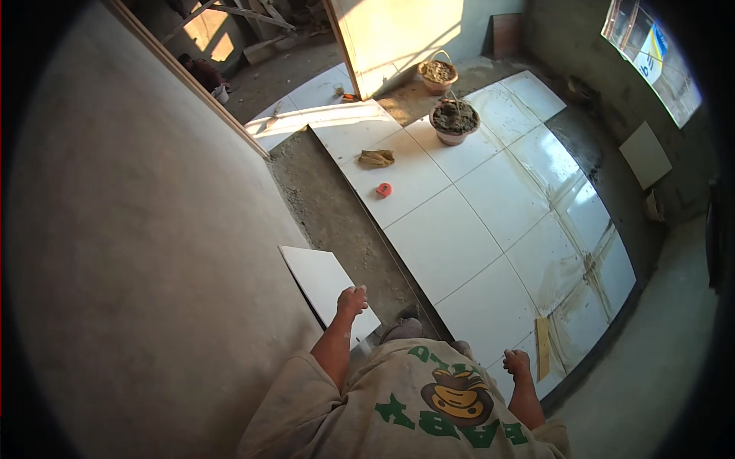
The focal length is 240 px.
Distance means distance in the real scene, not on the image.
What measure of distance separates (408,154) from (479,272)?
2.700 feet

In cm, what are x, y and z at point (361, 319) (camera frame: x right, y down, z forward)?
(-2.7, 40.3, 107.4)

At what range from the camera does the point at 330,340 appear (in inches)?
17.49

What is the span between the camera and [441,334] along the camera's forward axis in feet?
3.752

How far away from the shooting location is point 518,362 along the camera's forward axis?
1.497 ft

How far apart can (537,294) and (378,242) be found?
0.999 m

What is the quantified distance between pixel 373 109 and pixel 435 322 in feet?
4.748

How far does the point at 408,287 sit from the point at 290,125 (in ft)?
4.825

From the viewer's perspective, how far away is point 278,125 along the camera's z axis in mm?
1653

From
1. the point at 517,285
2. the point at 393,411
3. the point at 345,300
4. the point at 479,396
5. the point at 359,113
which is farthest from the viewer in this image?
the point at 359,113

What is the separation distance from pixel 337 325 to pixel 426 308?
81.8cm

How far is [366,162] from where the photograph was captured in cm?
142.6

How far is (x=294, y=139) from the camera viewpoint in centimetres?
164.5

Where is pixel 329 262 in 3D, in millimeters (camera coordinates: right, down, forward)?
(-209, 155, 1298)

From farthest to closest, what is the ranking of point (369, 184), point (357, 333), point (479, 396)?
point (369, 184) > point (357, 333) > point (479, 396)

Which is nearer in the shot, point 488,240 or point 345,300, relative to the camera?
point 345,300

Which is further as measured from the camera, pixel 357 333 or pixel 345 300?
pixel 357 333

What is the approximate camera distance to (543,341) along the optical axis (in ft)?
3.207

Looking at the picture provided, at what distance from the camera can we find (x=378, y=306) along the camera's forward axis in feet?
4.228

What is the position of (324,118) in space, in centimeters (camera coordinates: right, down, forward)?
(-32.7, -87.7, 160.5)

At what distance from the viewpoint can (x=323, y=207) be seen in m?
1.469

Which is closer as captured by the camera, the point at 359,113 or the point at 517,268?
the point at 517,268

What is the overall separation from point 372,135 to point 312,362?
1.436 m
